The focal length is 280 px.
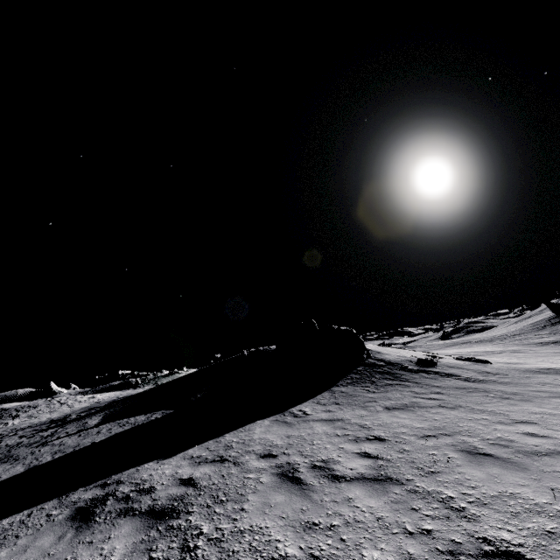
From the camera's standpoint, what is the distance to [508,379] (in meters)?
13.6

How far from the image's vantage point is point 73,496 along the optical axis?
6.46 m

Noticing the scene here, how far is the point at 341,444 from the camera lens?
24.2 feet

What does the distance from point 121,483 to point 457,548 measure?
23.1 ft

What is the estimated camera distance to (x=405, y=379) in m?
14.8

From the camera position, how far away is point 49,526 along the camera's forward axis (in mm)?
5336

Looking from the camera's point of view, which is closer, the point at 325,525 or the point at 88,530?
the point at 325,525

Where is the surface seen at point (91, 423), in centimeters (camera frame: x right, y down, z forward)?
(-1009, 766, 1498)

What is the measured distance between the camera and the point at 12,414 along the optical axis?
30.9 metres

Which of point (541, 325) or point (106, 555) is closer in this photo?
point (106, 555)

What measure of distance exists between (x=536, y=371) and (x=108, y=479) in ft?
66.8

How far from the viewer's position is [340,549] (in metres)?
3.77

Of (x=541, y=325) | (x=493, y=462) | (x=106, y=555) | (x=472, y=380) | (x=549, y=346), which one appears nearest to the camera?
(x=106, y=555)

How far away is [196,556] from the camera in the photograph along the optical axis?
13.0ft

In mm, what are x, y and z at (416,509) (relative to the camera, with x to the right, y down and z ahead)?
(2164, 3653, 4453)

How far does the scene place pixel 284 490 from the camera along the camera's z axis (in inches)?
213

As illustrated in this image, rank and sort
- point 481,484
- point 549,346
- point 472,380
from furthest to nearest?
point 549,346
point 472,380
point 481,484

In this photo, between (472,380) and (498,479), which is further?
(472,380)

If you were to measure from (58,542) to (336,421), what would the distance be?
7245mm

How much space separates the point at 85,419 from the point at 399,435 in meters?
17.9

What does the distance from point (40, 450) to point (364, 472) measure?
13.1 meters

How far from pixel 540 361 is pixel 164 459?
83.7 ft

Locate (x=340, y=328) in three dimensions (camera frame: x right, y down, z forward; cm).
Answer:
(427, 341, 1967)
